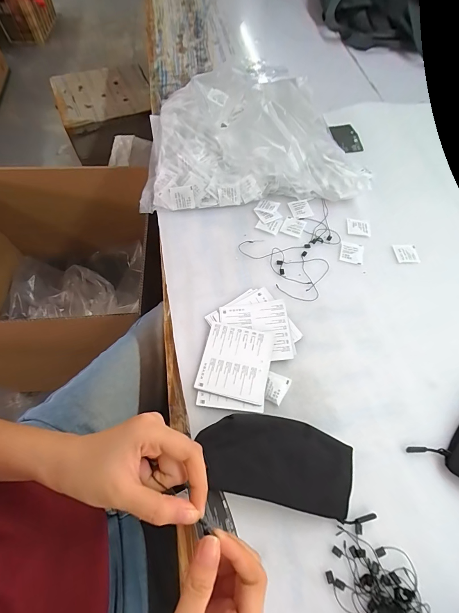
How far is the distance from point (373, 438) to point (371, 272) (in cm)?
27.3

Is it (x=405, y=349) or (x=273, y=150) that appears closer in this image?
(x=405, y=349)

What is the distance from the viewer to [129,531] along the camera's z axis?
0.364 metres

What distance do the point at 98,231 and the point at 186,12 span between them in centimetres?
94.0

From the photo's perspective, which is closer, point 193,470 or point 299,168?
point 193,470

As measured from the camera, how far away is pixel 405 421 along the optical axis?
401 millimetres

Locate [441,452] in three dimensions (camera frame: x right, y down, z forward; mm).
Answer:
(271, 187, 378)

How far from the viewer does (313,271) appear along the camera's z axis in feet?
1.685

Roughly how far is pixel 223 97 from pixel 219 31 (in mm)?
652

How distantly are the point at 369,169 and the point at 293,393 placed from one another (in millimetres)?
545

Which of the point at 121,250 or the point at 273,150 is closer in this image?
the point at 273,150

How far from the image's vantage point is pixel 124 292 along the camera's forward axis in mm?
1090

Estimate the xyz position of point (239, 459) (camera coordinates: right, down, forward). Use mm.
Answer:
(10, 159, 306)

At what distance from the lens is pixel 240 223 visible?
0.560 meters

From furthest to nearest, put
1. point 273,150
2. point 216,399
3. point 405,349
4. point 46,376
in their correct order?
1. point 46,376
2. point 273,150
3. point 405,349
4. point 216,399

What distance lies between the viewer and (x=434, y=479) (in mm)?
367

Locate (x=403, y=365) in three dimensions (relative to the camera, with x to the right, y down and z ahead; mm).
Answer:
(261, 88, 443)

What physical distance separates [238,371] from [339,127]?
67.2 centimetres

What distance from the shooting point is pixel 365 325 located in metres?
0.469

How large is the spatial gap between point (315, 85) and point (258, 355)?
0.749 meters

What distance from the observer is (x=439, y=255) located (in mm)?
543

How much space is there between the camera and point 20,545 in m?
0.248

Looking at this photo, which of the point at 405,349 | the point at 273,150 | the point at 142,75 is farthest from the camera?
the point at 142,75
